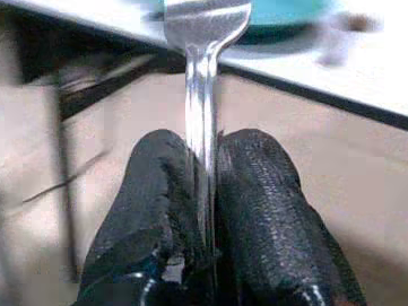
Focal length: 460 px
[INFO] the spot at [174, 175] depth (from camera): 7.7 centimeters
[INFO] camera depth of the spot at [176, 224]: 6.6 centimeters
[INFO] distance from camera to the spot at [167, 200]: 7.0 centimeters
